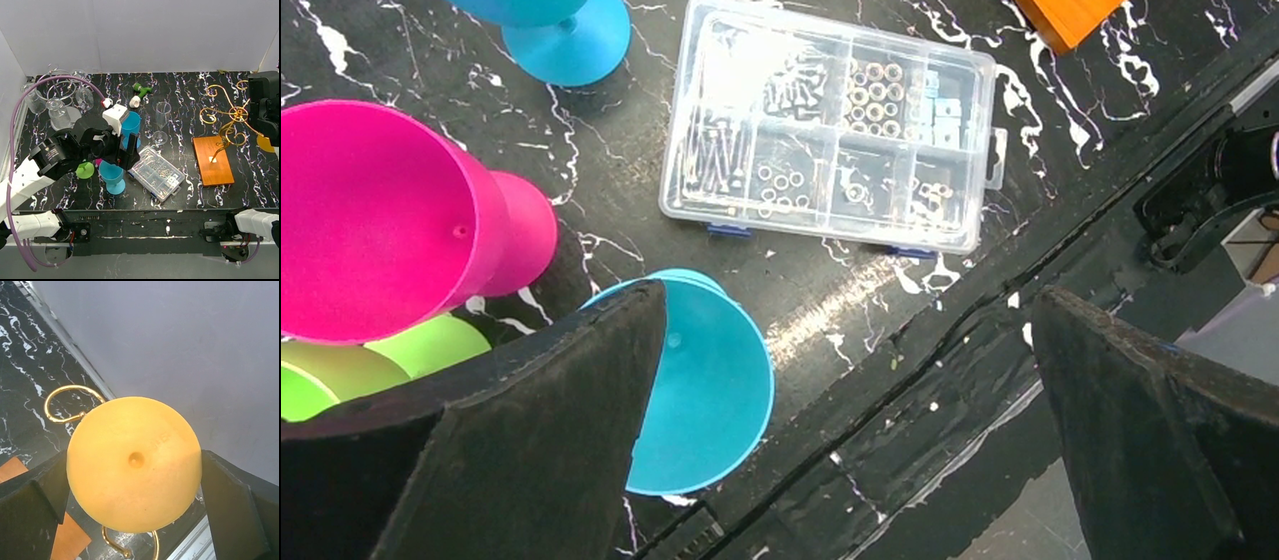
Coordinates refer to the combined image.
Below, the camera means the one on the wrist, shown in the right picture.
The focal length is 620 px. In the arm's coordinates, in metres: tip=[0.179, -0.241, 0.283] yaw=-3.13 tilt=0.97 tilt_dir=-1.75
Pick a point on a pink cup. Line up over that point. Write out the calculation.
Pink cup: at (361, 223)
Going straight down, the gripper lands at: (742, 276)
Error right in the image ≈ -0.176 m
Error up in the image ≈ 0.025 m
Image right, in the arm's axes = (cos(yaw), sin(yaw)) = (cos(-3.13), sin(-3.13)) = (-1.000, -0.012)
Image up, in the arm's axes = (-sin(yaw), cos(yaw)) = (0.012, -1.000)
Move = error right * image right + error up * image up = -0.176 * (-1.000, -0.012) + 0.025 * (0.012, -1.000) = (0.176, -0.023) m
New position = tip + move = (0.179, -0.241) + (0.176, -0.023) = (0.355, -0.264) m
Distance to move = sqrt(0.176^2 + (-0.023)^2) = 0.177 m
Lined up before the move (within 0.02 m)? 0.177 >= 0.02, so no
